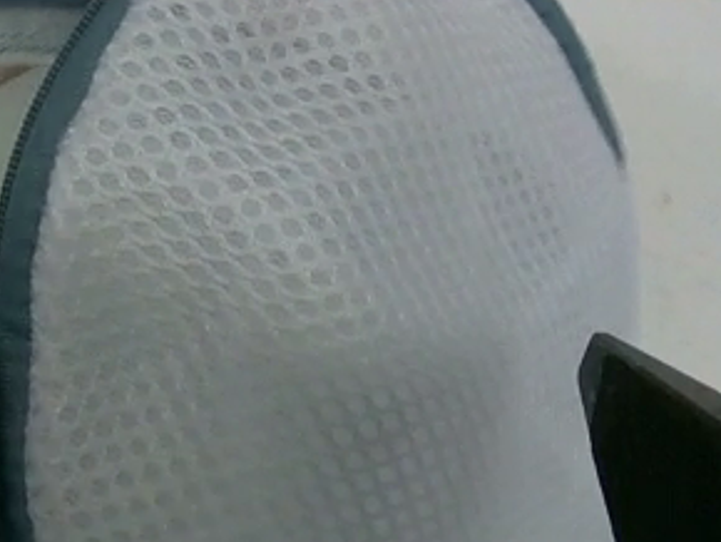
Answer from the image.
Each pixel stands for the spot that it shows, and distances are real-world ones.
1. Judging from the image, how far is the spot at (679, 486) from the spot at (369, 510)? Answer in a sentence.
The distance from the spot at (679, 486) to the spot at (369, 510) is 5.4 centimeters.
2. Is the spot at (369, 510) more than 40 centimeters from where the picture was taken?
no
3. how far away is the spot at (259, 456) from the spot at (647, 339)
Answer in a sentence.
The real-world distance between the spot at (647, 339) and the spot at (259, 456) is approximately 18.7 centimeters.
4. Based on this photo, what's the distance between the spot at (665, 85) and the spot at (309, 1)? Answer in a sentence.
The straight-line distance between the spot at (665, 85) and the spot at (309, 1) is 18.3 centimeters.
